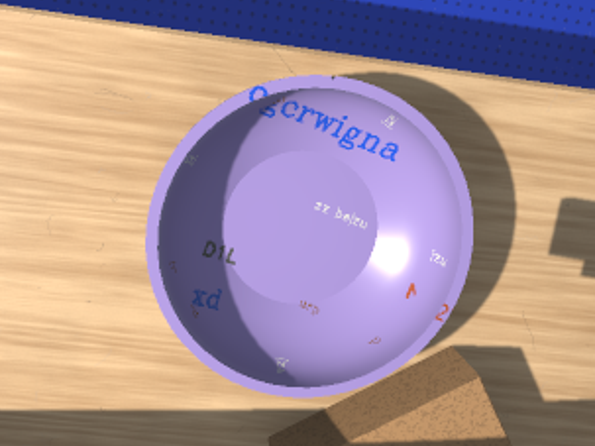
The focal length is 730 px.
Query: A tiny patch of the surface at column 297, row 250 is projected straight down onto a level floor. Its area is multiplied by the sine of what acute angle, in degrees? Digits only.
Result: 90
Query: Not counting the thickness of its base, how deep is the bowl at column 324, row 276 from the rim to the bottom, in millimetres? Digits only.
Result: 32
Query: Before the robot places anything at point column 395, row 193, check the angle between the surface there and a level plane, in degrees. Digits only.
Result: 29
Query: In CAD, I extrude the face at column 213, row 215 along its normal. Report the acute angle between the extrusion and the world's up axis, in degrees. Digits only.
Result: 25
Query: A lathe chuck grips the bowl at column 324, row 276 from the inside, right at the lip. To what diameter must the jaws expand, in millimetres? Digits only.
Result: 121
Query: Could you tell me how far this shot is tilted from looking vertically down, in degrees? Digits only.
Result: 14
